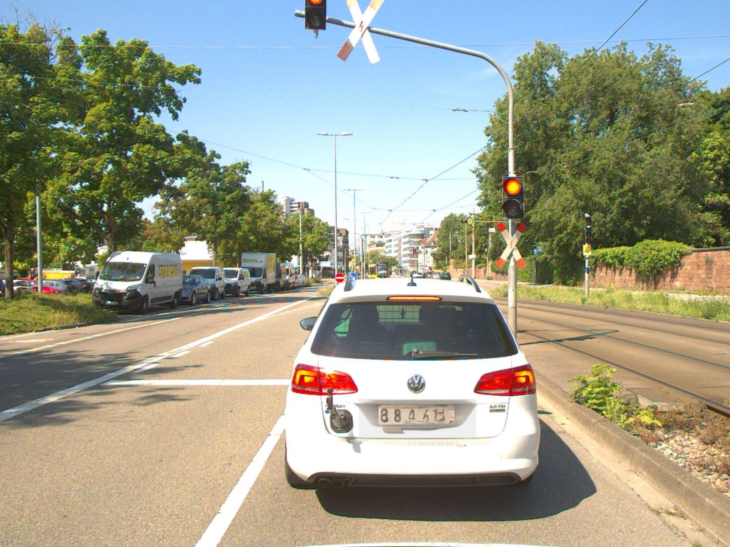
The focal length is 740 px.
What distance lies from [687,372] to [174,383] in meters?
6.88

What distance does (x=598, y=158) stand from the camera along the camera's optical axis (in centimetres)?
4982

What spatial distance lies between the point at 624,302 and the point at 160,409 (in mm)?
20238

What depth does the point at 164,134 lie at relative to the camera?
33.1m

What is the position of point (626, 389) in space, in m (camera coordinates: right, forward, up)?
(2.83, 7.88, -1.21)

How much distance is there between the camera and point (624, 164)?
49.7 meters

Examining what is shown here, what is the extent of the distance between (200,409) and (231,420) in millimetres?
831

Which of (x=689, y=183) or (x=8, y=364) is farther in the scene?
(x=689, y=183)

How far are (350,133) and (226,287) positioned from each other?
1259 cm

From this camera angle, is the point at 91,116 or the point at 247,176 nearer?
the point at 91,116

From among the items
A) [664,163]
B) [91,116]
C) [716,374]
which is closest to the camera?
[716,374]

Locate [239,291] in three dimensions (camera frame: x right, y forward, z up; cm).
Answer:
(-857, 5095, -114)

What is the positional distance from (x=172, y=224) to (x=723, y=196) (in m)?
53.7

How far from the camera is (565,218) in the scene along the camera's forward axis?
168 feet

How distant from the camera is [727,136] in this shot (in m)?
76.3

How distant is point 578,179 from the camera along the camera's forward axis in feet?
175

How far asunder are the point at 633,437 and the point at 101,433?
190 inches

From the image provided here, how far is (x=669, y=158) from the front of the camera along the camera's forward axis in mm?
49903

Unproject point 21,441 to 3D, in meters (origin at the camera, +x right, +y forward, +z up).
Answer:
(-3.08, 6.78, -1.43)

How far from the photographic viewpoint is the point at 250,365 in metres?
12.0

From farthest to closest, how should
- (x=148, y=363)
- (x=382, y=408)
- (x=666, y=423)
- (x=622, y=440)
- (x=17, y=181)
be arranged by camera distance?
(x=17, y=181) → (x=148, y=363) → (x=666, y=423) → (x=622, y=440) → (x=382, y=408)

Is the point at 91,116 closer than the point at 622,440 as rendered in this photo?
No

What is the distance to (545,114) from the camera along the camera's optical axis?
5560 cm
